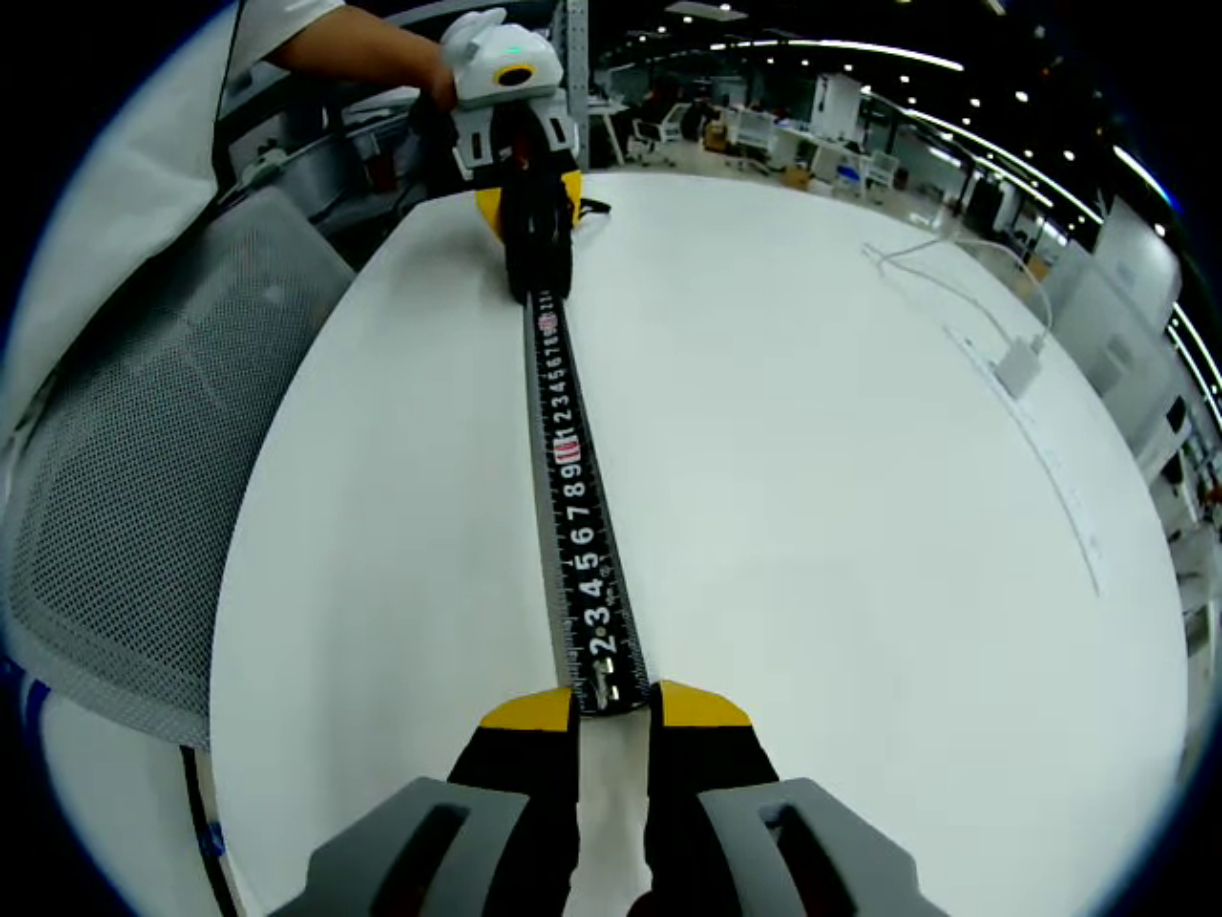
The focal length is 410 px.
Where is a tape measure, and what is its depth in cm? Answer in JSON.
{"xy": [583, 574], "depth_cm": 13.7}
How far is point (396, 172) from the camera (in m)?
0.81
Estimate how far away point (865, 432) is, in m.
0.20
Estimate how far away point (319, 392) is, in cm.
20.2
